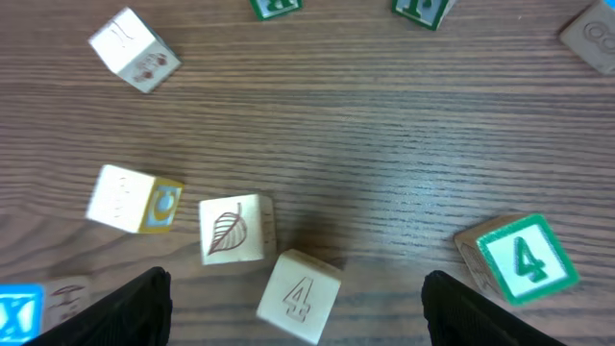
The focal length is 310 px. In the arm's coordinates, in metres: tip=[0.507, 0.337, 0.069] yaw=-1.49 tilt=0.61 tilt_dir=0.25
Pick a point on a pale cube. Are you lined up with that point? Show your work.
Pale cube: at (237, 219)
Spot straight below the gripper: (316, 267)
Error right in the image: about -0.036 m
Error up in the image: about 0.021 m
Image right, in the arm's axes = (cos(yaw), sin(yaw)) = (cos(-1.49), sin(-1.49)) = (0.081, -0.997)
Image up, in the arm's axes = (-sin(yaw), cos(yaw)) = (0.997, 0.081)
Move = error right * image right + error up * image up = -0.036 * (0.081, -0.997) + 0.021 * (0.997, 0.081) = (0.018, 0.038) m
Goal = tip + move = (0.507, 0.337) + (0.018, 0.038) = (0.525, 0.375) m
Length of the move = sqrt(0.018^2 + 0.038^2) = 0.042 m
Lined up (within 0.02 m)? 0.042 >= 0.02, so no
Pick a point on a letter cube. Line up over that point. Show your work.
Letter cube: at (135, 197)
Spot straight below the gripper: (316, 267)
Error right in the image: about -0.091 m
Error up in the image: about 0.031 m
Image right, in the arm's axes = (cos(yaw), sin(yaw)) = (cos(-1.49), sin(-1.49)) = (0.081, -0.997)
Image up, in the arm's axes = (-sin(yaw), cos(yaw)) = (0.997, 0.081)
Move = error right * image right + error up * image up = -0.091 * (0.081, -0.997) + 0.031 * (0.997, 0.081) = (0.024, 0.093) m
Goal = tip + move = (0.507, 0.337) + (0.024, 0.093) = (0.531, 0.430) m
Length of the move = sqrt(0.024^2 + 0.093^2) = 0.096 m
Lined up to begin with (within 0.02 m)? 0.096 >= 0.02, so no
